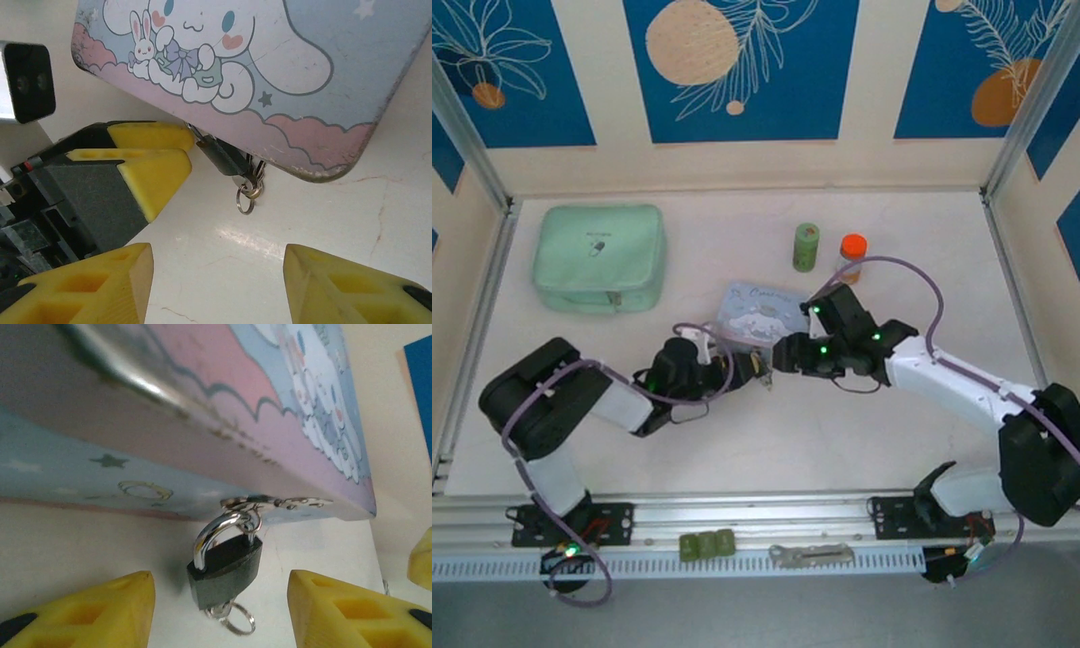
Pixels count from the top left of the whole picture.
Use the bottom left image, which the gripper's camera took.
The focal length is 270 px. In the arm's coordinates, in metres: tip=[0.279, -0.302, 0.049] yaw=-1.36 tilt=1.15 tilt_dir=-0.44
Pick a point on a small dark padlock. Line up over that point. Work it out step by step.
Small dark padlock: at (226, 567)
Going straight down, the gripper lands at: (191, 585)
Error right in the picture ~ 0.010 m
Error up in the picture ~ 0.006 m
Picture right, in the arm's axes = (cos(yaw), sin(yaw)) = (cos(-1.36), sin(-1.36)) = (0.209, -0.978)
Picture up, in the arm's axes = (-sin(yaw), cos(yaw)) = (0.978, 0.209)
Move = error right * picture right + error up * picture up = 0.010 * (0.209, -0.978) + 0.006 * (0.978, 0.209) = (0.008, -0.009) m
New position = tip + move = (0.279, -0.302) + (0.008, -0.009) = (0.287, -0.311) m
Distance to move = sqrt(0.008**2 + (-0.009)**2) = 0.012 m
Lined up to begin with (within 0.02 m)? 0.012 < 0.02, so yes
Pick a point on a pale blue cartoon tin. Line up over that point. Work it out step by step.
Pale blue cartoon tin: at (203, 398)
Going straight down, the gripper lands at: (191, 585)
Error right in the picture ~ -0.056 m (as if seen from straight overhead; perspective puts the point's pixel right of the landing spot)
Error up in the picture ~ 0.025 m
Picture right, in the arm's axes = (cos(yaw), sin(yaw)) = (cos(-1.36), sin(-1.36)) = (0.209, -0.978)
Picture up, in the arm's axes = (-sin(yaw), cos(yaw)) = (0.978, 0.209)
Move = error right * picture right + error up * picture up = -0.056 * (0.209, -0.978) + 0.025 * (0.978, 0.209) = (0.013, 0.060) m
New position = tip + move = (0.279, -0.302) + (0.013, 0.060) = (0.292, -0.242) m
Distance to move = sqrt(0.013**2 + 0.060**2) = 0.061 m
Lined up to begin with (within 0.02 m)? 0.061 >= 0.02, so no
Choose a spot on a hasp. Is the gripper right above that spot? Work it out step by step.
Hasp: at (273, 503)
Going straight down, the gripper lands at: (191, 585)
Error right in the picture ~ 0.004 m
Error up in the picture ~ 0.027 m
Picture right, in the arm's axes = (cos(yaw), sin(yaw)) = (cos(-1.36), sin(-1.36)) = (0.209, -0.978)
Picture up, in the arm's axes = (-sin(yaw), cos(yaw)) = (0.978, 0.209)
Move = error right * picture right + error up * picture up = 0.004 * (0.209, -0.978) + 0.027 * (0.978, 0.209) = (0.027, 0.002) m
New position = tip + move = (0.279, -0.302) + (0.027, 0.002) = (0.306, -0.300) m
Distance to move = sqrt(0.027**2 + 0.002**2) = 0.027 m
Lined up (within 0.02 m)? 0.027 >= 0.02, so no
